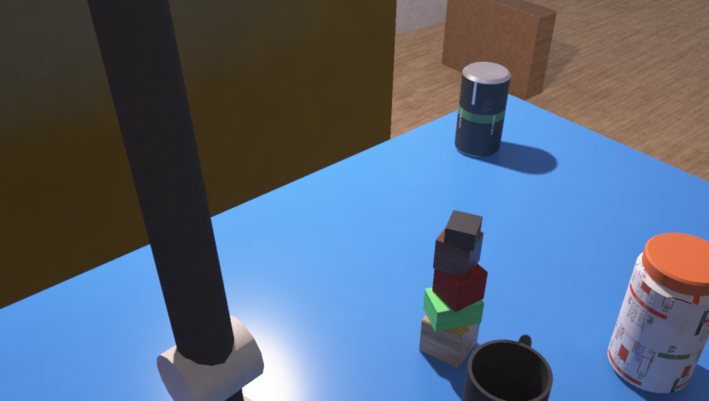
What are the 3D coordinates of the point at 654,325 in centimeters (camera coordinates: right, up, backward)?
(26.0, -10.9, -59.0)

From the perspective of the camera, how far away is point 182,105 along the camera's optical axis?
0.399 meters

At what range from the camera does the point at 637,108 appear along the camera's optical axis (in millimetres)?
3050

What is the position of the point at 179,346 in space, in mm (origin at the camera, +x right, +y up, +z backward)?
(-126, -105, -488)

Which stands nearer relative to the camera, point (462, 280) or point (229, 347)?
point (229, 347)

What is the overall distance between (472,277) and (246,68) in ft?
2.159

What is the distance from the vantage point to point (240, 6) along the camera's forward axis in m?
1.066

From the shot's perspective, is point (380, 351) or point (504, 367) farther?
point (380, 351)

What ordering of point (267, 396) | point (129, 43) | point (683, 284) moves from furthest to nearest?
point (267, 396)
point (683, 284)
point (129, 43)

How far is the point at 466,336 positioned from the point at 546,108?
2.572 meters

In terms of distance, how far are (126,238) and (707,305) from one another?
2.865ft

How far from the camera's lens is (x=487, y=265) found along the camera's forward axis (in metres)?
0.782

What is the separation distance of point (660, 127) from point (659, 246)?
8.406 ft

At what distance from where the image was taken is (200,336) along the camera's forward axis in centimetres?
47.6

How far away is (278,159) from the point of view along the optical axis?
50.02 inches

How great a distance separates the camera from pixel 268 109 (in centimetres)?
119.9

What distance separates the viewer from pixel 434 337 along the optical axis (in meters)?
0.652

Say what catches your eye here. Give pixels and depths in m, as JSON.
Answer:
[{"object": "can", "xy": [482, 109], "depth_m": 0.927}, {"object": "jar", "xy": [664, 315], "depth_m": 0.579}]
